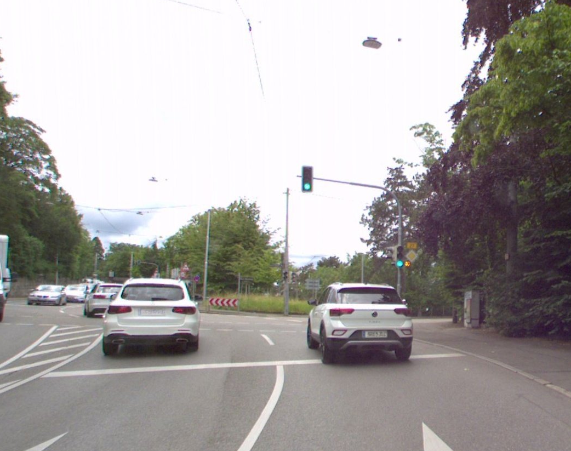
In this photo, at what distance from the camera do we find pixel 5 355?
13.2 metres

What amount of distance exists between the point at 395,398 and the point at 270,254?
4753 cm

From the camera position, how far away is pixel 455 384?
7576 mm

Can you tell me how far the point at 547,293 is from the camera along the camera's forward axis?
501 inches

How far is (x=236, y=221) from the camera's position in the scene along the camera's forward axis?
61898 millimetres

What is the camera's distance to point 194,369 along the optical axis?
1049cm

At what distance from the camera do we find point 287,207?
39453mm

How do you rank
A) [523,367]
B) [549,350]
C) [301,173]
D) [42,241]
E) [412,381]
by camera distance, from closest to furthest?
[412,381] < [523,367] < [549,350] < [301,173] < [42,241]

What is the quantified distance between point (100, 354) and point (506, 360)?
872cm

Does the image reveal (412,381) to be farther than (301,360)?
No

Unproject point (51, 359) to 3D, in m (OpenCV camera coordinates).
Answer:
(-4.44, 2.73, 12.39)

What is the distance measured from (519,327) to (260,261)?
44.6 m

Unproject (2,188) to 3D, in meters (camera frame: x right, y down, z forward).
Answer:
(-23.89, -2.89, 58.25)

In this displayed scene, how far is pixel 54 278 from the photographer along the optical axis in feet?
252

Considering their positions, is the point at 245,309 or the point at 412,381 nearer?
the point at 412,381

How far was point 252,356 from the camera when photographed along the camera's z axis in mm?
11942

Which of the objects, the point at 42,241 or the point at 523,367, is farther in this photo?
the point at 42,241

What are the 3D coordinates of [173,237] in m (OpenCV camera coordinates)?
(-14.96, 2.00, 86.23)

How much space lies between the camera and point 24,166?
91783 mm

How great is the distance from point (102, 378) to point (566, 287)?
9914 millimetres

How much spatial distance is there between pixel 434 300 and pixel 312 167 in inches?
1467

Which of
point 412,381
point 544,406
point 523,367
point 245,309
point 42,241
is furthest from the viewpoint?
point 42,241

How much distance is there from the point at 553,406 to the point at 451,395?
58.0 inches
